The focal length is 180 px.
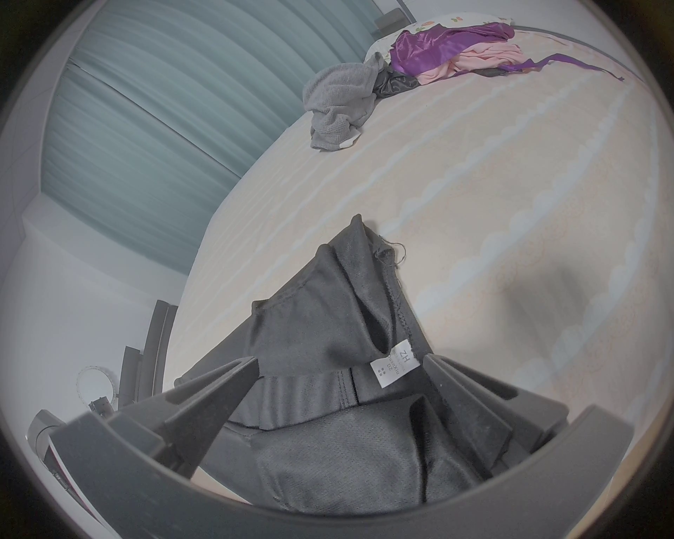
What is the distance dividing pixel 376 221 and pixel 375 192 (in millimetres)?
42

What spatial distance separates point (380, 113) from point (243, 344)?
451 mm

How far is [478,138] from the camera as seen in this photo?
0.13m

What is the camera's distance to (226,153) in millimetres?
1162

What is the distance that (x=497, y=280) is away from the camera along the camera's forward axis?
9.3 cm

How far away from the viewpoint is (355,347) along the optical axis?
0.12 meters

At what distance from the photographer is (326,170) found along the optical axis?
0.944 ft

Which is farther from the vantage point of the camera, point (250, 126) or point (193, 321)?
point (250, 126)

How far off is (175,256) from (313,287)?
2.49 metres

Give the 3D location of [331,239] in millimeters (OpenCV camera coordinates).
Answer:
(-6, -30, 186)

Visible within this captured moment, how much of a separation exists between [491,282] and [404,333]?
0.217 feet

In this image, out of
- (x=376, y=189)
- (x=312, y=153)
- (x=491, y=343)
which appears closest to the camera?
(x=491, y=343)

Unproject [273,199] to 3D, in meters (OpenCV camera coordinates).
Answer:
(-0.149, -0.159, 0.390)

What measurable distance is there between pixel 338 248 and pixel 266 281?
0.14m

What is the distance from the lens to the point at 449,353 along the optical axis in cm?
9.6

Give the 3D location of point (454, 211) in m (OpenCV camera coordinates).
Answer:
(0.094, -0.046, 0.129)

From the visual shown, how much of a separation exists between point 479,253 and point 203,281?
2.305ft

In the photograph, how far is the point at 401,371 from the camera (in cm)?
10.2

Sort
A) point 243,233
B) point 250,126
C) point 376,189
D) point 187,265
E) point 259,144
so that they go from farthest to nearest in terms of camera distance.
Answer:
point 187,265 → point 259,144 → point 250,126 → point 243,233 → point 376,189

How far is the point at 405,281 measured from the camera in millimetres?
134

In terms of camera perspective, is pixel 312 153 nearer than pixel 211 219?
Yes

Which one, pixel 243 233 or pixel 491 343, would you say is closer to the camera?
pixel 491 343

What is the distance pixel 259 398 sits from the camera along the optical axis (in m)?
0.17
